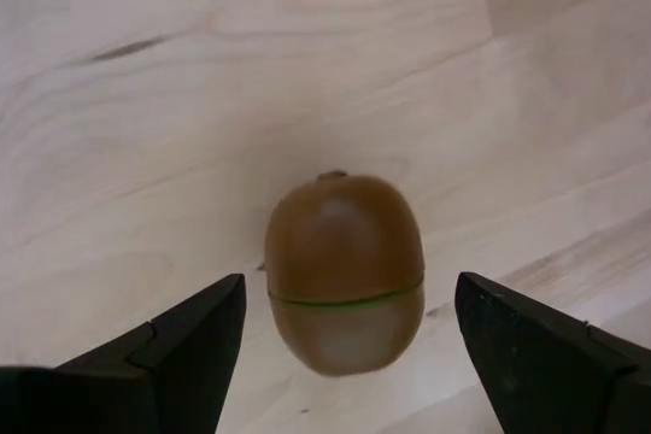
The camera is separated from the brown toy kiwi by 0.109 m.
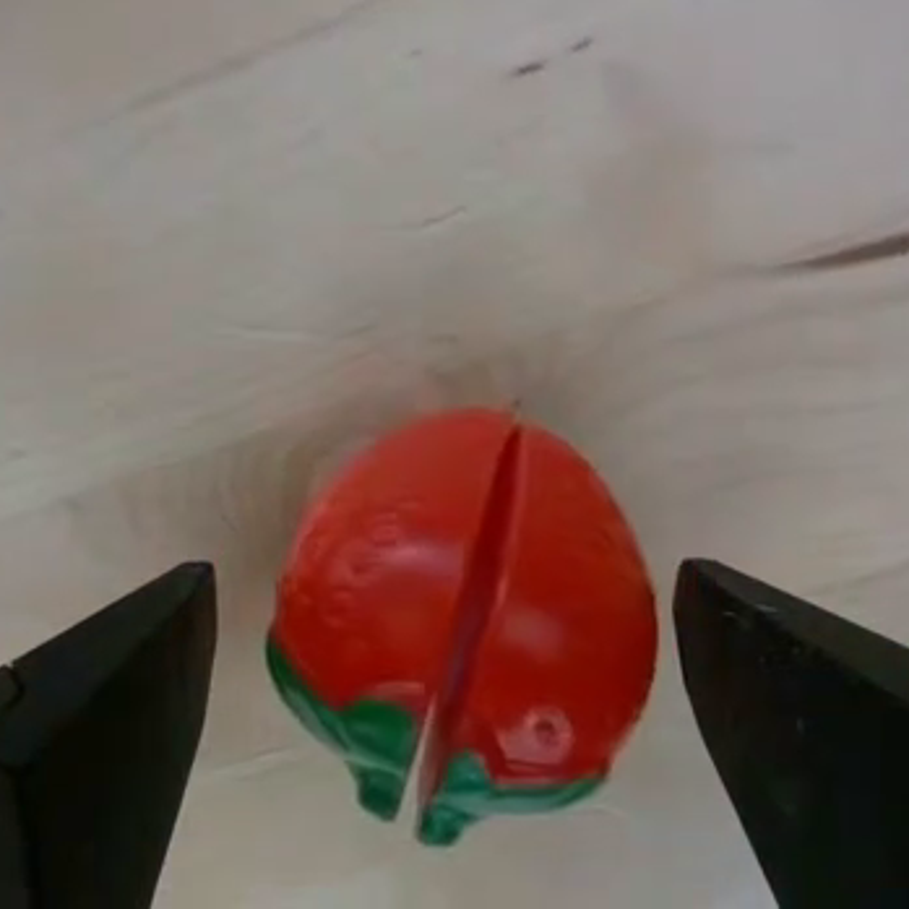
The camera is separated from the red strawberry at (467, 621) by 0.088 m.
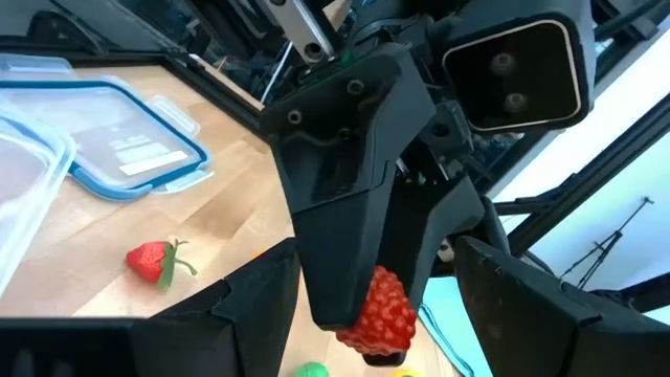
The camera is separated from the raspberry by 0.087 m.
